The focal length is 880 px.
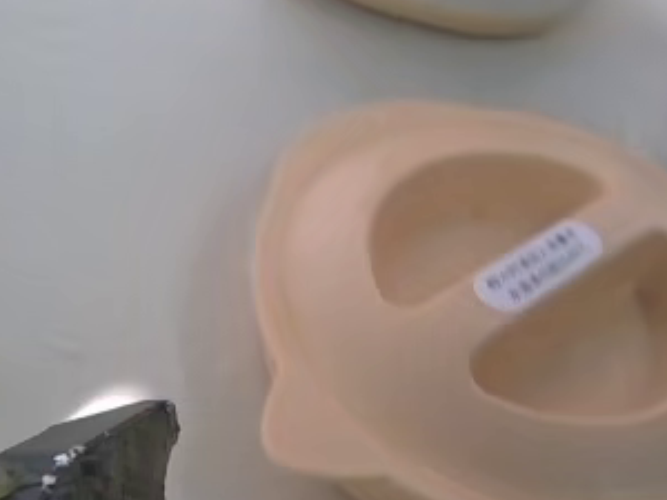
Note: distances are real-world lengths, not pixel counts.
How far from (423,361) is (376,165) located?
0.061m

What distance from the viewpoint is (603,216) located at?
0.200 meters

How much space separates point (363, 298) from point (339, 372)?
0.018m

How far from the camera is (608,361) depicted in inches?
7.50

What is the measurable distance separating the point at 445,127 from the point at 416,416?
0.094 m

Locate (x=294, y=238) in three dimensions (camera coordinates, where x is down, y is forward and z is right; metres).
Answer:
(-0.002, 0.190, -0.008)

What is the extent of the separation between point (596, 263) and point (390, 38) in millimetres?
138

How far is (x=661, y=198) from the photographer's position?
217mm

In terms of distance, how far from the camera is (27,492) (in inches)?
2.78

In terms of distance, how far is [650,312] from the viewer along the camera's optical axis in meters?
0.199

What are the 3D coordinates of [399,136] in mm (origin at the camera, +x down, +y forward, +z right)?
(-28, 223, 17)

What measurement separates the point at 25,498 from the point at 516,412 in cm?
10.9

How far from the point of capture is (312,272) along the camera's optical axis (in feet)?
0.601

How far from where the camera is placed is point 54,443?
0.080 metres

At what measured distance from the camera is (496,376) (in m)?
0.180

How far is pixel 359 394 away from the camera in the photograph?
163 millimetres

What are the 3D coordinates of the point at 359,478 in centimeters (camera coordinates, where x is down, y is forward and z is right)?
(4.1, 15.3, 0.4)
